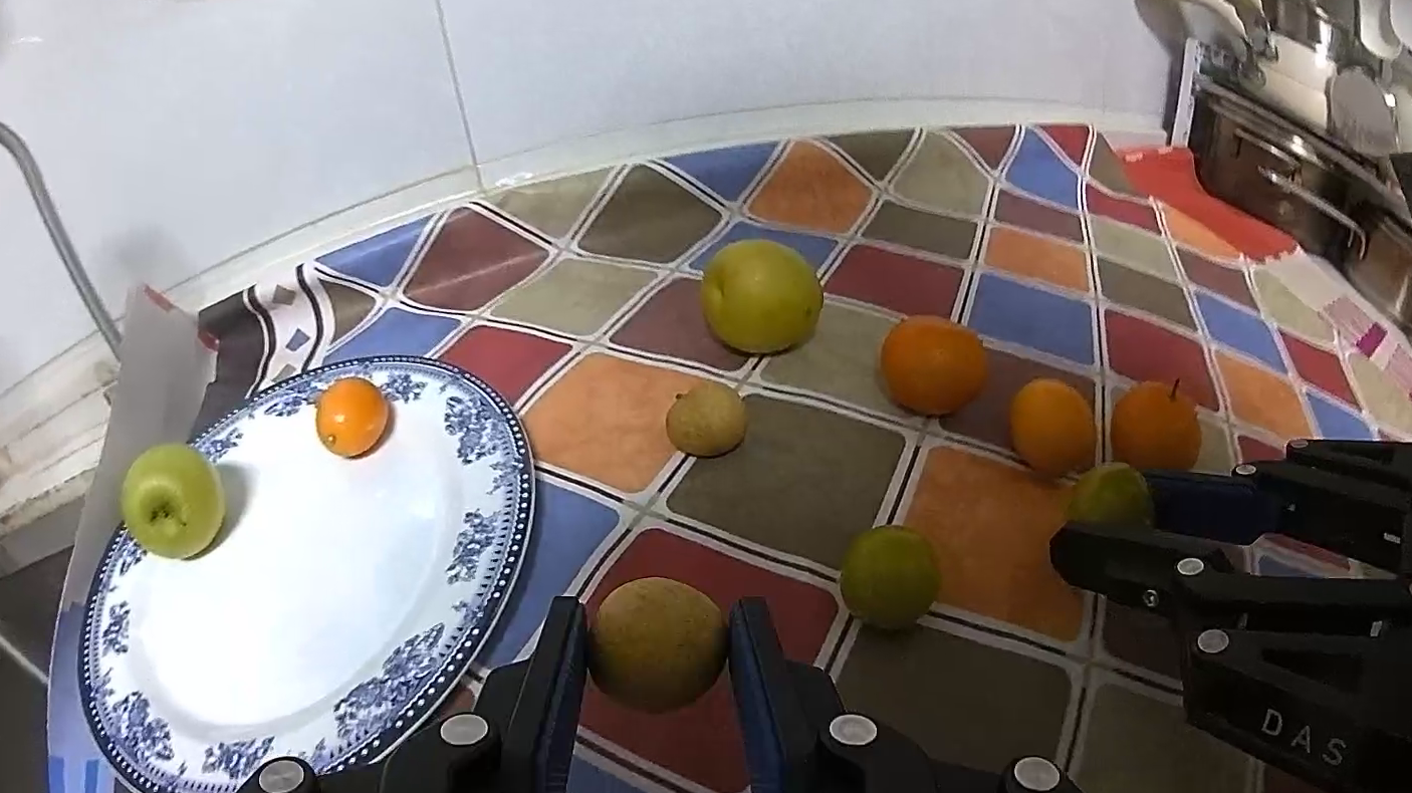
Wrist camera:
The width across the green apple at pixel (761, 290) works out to 5.0 cm.
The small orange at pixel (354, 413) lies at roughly 23.1 cm from the camera.
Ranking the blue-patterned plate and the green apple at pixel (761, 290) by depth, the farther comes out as the green apple.
